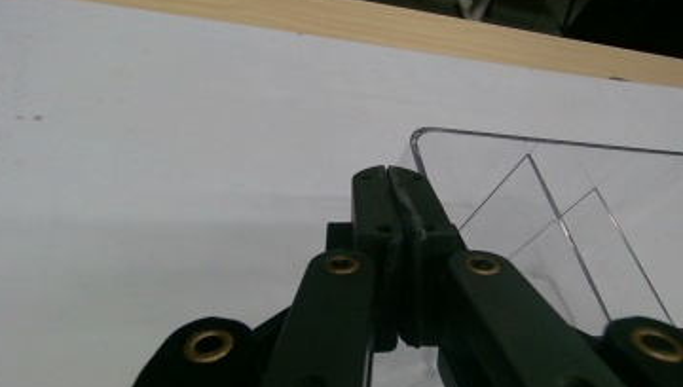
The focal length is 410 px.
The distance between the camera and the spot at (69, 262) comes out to 17.0 centimeters.
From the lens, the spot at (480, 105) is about 30.0 centimeters away.
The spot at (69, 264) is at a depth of 17.0 centimeters.
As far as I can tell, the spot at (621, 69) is 43.4 centimeters from the camera.
